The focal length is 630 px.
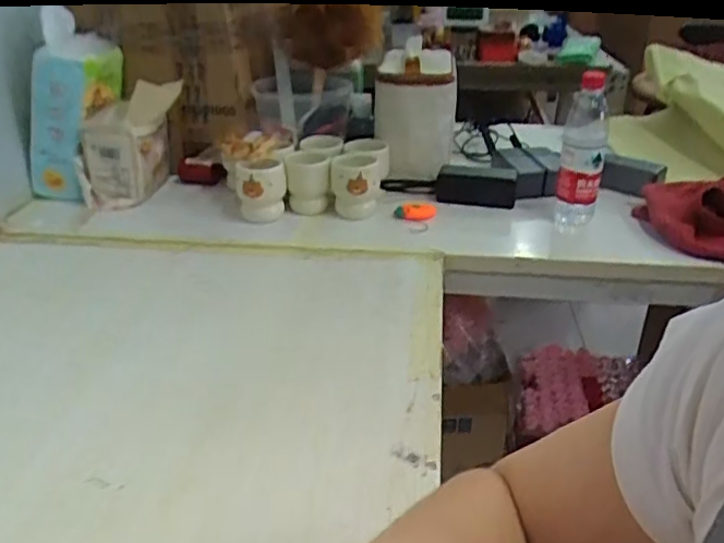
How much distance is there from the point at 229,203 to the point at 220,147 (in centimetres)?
9.3

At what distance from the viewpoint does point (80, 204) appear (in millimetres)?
1044

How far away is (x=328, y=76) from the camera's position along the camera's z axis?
1056 millimetres

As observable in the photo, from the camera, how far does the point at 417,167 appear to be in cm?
112.2

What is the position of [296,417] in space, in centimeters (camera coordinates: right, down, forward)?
(-6.1, 13.4, 57.8)

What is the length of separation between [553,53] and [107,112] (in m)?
1.247

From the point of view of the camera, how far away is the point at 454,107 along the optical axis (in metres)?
1.063

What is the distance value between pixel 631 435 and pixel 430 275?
56.1 cm

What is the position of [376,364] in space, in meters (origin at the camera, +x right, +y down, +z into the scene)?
(0.015, 0.098, 0.662)

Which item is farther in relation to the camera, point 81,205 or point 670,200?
point 81,205

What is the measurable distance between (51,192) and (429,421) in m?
0.810

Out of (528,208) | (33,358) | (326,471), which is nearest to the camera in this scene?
(326,471)

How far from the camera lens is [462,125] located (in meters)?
1.251

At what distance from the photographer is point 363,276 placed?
813mm

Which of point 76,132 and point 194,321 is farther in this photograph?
point 76,132

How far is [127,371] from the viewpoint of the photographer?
651 mm

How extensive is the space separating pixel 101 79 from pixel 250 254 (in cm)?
46.2

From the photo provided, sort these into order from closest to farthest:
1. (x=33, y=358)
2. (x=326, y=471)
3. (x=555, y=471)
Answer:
(x=555, y=471)
(x=326, y=471)
(x=33, y=358)

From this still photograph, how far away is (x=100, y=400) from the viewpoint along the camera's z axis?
2.032 feet

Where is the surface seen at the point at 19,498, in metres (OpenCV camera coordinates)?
(-0.275, 0.182, 0.501)

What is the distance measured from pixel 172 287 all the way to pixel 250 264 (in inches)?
4.30

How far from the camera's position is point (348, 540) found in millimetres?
471

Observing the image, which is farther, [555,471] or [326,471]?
[326,471]
